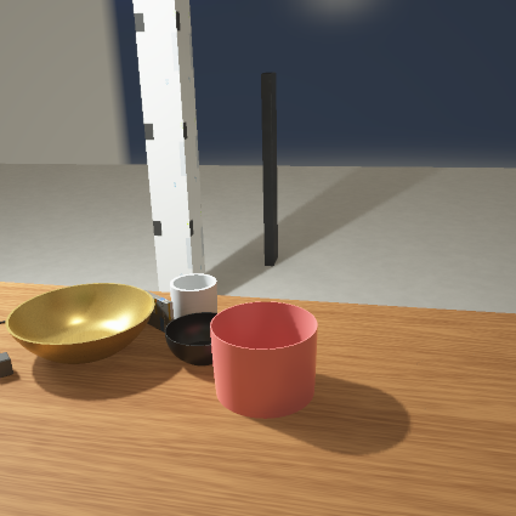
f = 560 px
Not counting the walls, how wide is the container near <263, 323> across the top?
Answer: 10.9 cm
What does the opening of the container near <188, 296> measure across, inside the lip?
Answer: 5.4 cm
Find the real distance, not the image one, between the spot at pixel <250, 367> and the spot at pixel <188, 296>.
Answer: 20.8 cm
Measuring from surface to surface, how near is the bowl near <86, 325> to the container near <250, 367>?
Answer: 10.1 cm
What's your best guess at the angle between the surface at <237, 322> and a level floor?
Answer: 89 deg
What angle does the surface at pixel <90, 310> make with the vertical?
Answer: 43 deg
